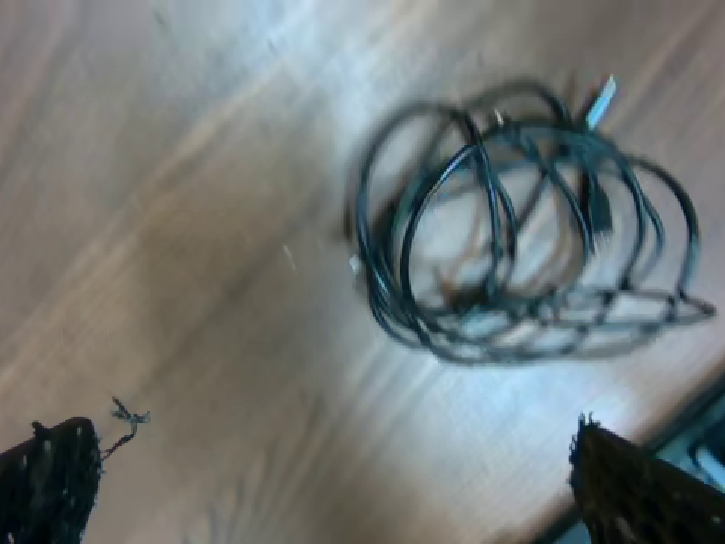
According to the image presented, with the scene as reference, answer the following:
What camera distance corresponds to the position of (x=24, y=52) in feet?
0.785

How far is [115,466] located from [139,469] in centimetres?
1.5

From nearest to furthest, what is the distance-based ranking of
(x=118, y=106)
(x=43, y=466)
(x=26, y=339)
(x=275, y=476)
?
1. (x=43, y=466)
2. (x=118, y=106)
3. (x=26, y=339)
4. (x=275, y=476)

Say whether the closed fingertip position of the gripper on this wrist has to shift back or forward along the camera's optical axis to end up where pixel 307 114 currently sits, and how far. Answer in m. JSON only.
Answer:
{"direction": "forward", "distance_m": 0.172}

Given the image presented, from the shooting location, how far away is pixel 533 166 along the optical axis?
0.293 meters

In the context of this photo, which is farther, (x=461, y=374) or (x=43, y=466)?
(x=461, y=374)

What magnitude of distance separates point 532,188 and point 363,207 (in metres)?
0.102

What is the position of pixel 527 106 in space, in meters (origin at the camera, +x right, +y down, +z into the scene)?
(0.094, -0.094, 0.282)

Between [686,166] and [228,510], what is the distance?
37.1 centimetres

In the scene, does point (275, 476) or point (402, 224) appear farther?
point (275, 476)

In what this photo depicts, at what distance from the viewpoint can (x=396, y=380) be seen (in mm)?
322

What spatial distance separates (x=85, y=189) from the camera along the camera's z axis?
0.860 ft

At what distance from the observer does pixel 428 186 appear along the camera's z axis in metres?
0.288

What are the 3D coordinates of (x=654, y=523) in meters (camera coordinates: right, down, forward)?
(0.043, 0.037, 0.074)

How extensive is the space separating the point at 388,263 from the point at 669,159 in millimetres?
182

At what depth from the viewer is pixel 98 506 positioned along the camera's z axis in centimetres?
32.0

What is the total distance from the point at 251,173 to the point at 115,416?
0.580ft

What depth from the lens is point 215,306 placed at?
291 mm

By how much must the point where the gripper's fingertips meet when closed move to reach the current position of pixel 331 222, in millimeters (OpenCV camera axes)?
(-13, -62, 191)

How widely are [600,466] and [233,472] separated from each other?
28.9cm

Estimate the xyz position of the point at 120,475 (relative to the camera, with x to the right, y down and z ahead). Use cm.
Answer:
(-16.0, 13.4, 31.5)

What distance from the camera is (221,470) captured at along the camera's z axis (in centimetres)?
32.4

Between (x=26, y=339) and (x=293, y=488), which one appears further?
(x=293, y=488)

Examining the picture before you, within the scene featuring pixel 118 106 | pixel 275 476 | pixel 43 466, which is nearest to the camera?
pixel 43 466

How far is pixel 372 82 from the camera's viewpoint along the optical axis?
26.7 centimetres

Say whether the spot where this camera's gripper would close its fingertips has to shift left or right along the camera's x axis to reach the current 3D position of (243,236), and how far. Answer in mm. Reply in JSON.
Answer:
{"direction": "left", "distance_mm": 64}

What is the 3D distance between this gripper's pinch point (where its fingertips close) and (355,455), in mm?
257
